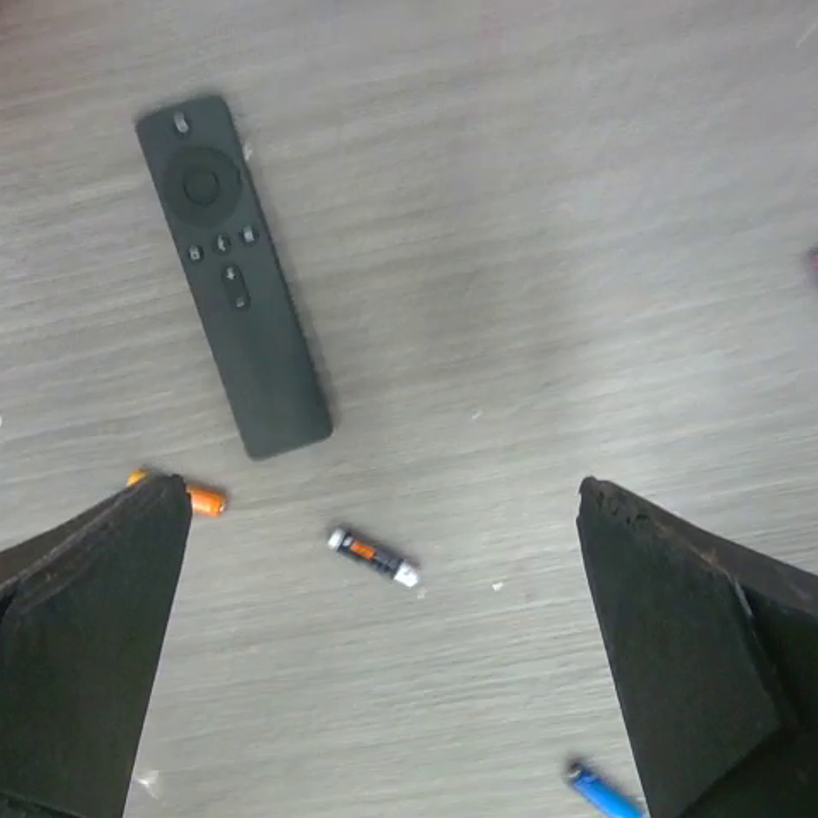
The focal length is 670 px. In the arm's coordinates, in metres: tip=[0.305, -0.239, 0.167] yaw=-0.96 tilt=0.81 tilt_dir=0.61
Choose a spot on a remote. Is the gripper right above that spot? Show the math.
Remote: at (190, 144)
Spot straight below the gripper: (387, 432)
Gap right in the image ≈ -0.081 m
Gap up in the image ≈ 0.120 m
Image right, in the arm's axes = (cos(yaw), sin(yaw)) = (cos(-0.96), sin(-0.96)) = (0.574, -0.819)
Image up, in the arm's axes = (-sin(yaw), cos(yaw)) = (0.819, 0.574)
Move = gap right · image right + gap up · image up = -0.081 · (0.574, -0.819) + 0.120 · (0.819, 0.574) = (0.052, 0.135) m
Target = tip + move = (0.305, -0.239) + (0.052, 0.135) = (0.357, -0.104) m
Distance to move = √(0.052² + 0.135²) = 0.145 m
Lined up (within 0.02 m)? 0.145 ≥ 0.02, so no
